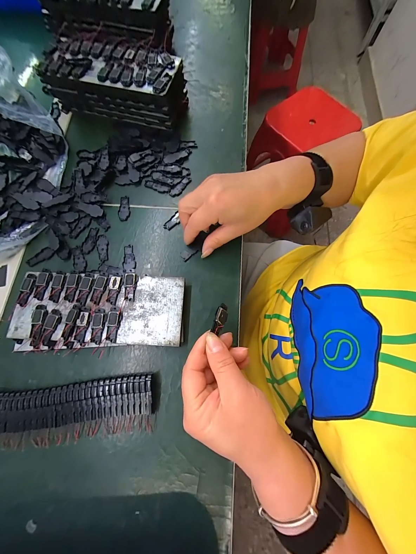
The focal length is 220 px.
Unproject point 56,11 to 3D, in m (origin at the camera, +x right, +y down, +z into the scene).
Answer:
(-0.247, -0.432, 0.350)

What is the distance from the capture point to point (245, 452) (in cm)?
16.0

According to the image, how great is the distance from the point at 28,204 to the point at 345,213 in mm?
512

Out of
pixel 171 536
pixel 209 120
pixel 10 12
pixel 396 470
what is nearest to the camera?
pixel 396 470

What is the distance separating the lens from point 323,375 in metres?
0.207

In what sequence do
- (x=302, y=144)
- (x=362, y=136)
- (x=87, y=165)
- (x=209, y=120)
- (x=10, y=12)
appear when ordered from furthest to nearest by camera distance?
(x=302, y=144), (x=10, y=12), (x=209, y=120), (x=87, y=165), (x=362, y=136)

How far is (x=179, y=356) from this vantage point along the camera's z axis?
25.2 cm

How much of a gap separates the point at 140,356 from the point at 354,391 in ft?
0.705

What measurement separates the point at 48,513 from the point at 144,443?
11.2cm

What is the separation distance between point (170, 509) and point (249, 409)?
0.479 ft

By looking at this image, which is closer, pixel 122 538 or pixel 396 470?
pixel 396 470

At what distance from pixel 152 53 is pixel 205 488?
21.73 inches

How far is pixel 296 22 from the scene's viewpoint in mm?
1026

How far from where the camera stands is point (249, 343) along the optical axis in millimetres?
379

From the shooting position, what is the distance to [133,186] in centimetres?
32.2

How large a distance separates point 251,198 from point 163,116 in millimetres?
222

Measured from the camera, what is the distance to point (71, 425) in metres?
0.225

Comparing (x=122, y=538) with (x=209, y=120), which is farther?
(x=209, y=120)

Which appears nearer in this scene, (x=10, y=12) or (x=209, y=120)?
(x=209, y=120)

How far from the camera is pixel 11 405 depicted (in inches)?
8.94

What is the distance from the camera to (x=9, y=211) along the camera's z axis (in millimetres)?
294

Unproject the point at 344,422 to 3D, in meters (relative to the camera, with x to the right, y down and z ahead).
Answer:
(0.111, 0.119, 0.176)

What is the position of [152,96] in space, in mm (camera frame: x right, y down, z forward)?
(-78, -252, 301)
